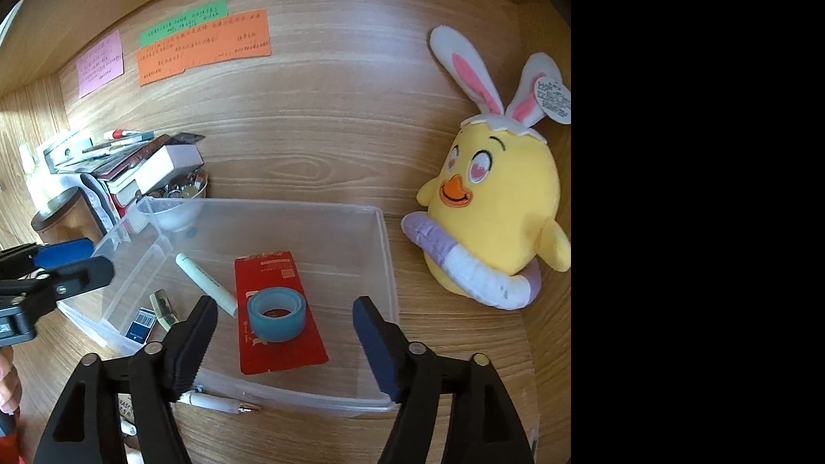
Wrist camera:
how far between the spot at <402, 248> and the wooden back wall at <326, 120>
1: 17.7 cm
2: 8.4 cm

1

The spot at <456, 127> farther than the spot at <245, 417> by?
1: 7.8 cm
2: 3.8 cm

1

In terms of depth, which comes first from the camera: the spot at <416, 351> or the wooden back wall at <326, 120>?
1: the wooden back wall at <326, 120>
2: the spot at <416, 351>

2

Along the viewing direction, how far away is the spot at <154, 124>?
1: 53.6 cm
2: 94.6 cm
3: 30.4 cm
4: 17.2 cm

3

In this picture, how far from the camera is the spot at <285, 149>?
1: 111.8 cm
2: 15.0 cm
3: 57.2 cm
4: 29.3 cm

4

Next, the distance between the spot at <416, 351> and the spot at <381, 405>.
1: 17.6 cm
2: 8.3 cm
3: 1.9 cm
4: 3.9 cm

4

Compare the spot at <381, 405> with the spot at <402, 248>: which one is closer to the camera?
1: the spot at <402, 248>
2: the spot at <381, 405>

2

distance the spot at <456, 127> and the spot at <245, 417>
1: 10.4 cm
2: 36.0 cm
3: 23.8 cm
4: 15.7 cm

2

